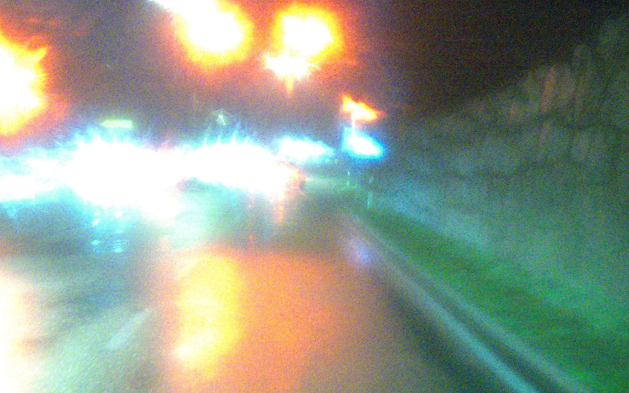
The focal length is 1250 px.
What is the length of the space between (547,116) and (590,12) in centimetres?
1333

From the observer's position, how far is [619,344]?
32.0ft

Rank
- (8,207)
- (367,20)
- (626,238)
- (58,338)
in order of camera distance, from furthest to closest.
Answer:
(367,20) → (8,207) → (626,238) → (58,338)

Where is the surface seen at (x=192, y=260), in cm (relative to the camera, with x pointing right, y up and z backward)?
(-181, -94, -1848)

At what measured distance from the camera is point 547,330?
10.8 metres

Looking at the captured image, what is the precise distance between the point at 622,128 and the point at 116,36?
4509 cm

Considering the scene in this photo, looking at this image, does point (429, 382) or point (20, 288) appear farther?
point (20, 288)

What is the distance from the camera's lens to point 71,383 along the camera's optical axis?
331 inches

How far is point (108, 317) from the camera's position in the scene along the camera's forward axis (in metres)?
11.8

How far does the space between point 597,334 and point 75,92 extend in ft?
155

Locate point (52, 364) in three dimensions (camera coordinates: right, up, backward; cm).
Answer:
(-192, -123, -917)

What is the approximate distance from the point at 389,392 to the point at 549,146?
26.0ft

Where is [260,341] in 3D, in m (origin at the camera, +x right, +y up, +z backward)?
(-0.45, -1.21, -10.49)

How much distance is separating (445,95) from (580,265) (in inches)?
1313

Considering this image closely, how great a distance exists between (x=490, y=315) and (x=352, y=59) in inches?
1364

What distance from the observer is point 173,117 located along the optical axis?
56.0 m

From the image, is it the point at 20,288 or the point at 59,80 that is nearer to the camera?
the point at 20,288

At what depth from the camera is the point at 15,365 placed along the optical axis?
9.14 m

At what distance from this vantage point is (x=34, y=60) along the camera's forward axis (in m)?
56.4

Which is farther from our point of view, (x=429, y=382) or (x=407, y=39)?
(x=407, y=39)

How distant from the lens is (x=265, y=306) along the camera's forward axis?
1312 cm

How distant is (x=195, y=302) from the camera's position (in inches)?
534

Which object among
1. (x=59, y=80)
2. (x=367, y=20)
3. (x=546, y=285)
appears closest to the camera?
(x=546, y=285)
